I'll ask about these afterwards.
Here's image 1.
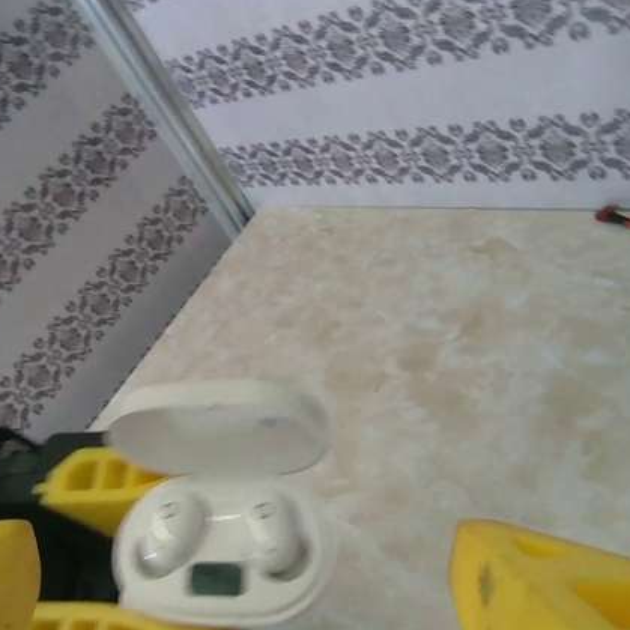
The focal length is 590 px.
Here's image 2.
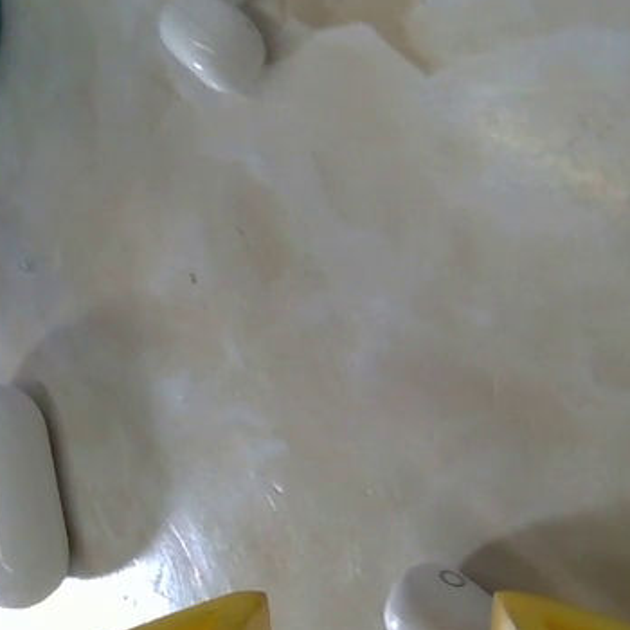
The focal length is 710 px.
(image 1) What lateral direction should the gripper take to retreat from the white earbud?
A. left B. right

B

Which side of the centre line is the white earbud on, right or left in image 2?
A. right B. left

A

